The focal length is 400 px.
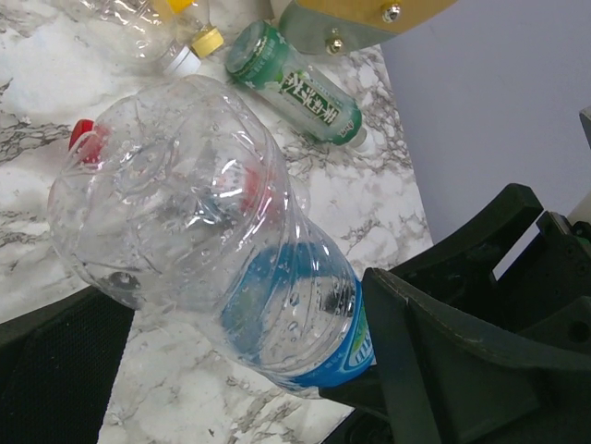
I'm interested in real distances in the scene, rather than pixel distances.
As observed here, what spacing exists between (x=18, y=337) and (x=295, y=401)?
1.320 feet

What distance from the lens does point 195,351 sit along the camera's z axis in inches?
14.16

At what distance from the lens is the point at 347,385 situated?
186 millimetres

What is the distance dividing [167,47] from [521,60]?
528mm

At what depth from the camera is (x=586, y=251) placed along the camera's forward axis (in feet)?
0.557

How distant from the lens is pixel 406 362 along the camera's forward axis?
105mm

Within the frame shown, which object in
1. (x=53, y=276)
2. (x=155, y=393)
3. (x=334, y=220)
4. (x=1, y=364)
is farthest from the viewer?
(x=334, y=220)

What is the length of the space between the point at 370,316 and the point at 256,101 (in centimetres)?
37.6

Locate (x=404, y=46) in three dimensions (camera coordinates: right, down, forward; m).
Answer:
(0.193, -0.310, 0.725)

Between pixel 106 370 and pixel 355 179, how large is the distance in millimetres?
507

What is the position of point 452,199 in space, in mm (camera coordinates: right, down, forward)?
(280, -40, 734)

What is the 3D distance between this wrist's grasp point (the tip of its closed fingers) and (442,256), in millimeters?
116

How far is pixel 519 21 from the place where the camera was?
61.5 cm

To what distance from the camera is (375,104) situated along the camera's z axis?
665 millimetres

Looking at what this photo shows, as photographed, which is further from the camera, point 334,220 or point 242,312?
point 334,220

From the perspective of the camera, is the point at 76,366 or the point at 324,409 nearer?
the point at 76,366

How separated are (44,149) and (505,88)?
2.116 ft

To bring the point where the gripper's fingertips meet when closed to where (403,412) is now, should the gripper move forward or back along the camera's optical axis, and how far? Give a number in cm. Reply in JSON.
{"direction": "back", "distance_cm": 3.9}

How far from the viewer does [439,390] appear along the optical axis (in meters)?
0.086

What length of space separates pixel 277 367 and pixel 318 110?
0.365 metres

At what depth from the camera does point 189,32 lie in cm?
39.0

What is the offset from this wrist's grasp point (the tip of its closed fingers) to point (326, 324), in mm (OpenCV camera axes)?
(29, 20, 9)

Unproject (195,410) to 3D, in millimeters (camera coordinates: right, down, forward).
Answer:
(-90, 169, 350)

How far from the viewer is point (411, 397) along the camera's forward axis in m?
0.103

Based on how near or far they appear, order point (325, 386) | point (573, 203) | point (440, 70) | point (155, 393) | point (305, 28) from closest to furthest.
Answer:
point (325, 386) < point (155, 393) < point (305, 28) < point (573, 203) < point (440, 70)

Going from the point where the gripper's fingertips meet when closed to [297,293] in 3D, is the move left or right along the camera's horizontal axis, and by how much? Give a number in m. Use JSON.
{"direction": "right", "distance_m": 0.018}

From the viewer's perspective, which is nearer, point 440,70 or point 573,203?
point 573,203
